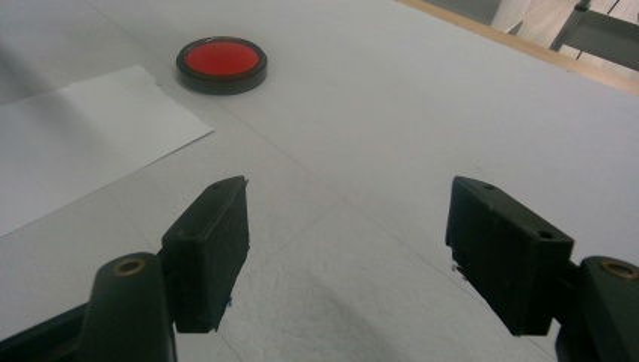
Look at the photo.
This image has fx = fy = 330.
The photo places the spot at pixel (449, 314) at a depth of 0.146m.
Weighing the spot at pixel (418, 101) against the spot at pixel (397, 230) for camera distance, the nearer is the spot at pixel (397, 230).
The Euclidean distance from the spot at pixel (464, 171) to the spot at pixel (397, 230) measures 0.072m.
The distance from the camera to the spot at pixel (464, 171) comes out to 0.211m.
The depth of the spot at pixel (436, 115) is 0.250m.
